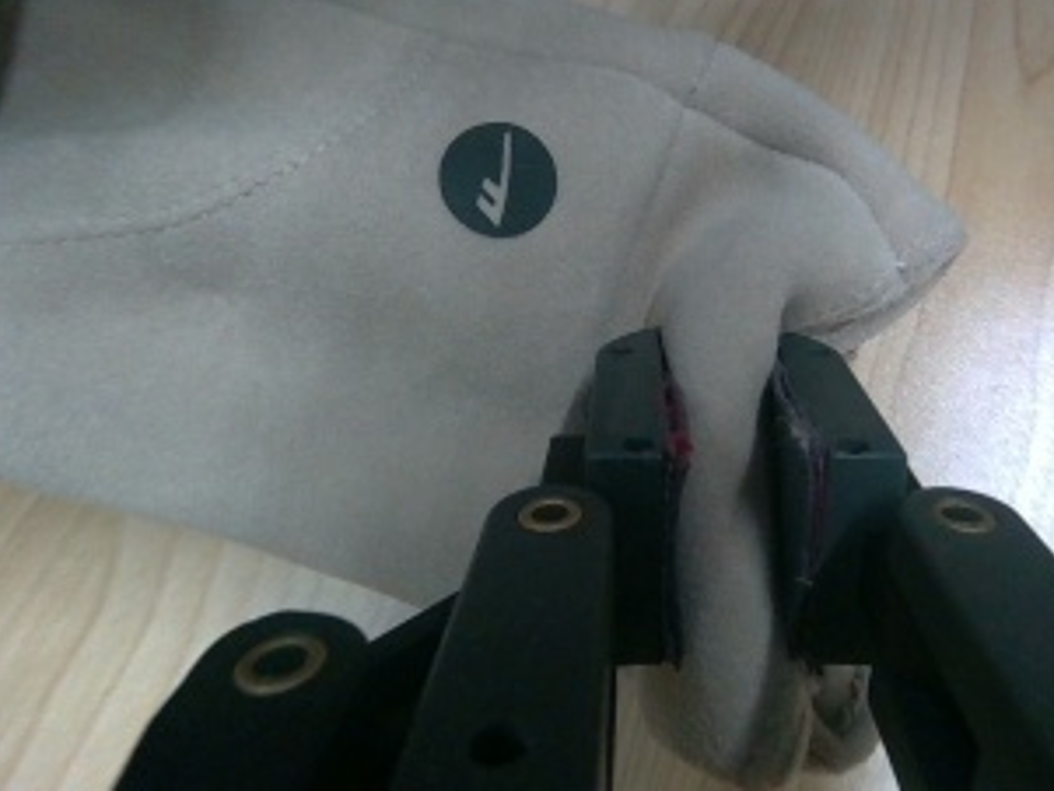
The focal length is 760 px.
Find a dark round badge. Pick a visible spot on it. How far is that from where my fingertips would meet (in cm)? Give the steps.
Where the fingertips would meet: at (705, 422), depth ≈ 11.4 cm
Dark round badge: at (498, 173), depth ≈ 13.2 cm
Ahead = object depth - fingertip depth = 13.2 - 11.4 = 1.8 cm
Right of the fingertips ≈ -3.4 cm
Down from the fingertips ≈ -4.2 cm
Distance = √(ahead² + right² + down²) = √(1.8² + (-3.4)² + (-4.2)²) = 5.7 cm
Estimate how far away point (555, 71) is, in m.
0.141
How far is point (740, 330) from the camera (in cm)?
9.9
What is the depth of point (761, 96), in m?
0.128
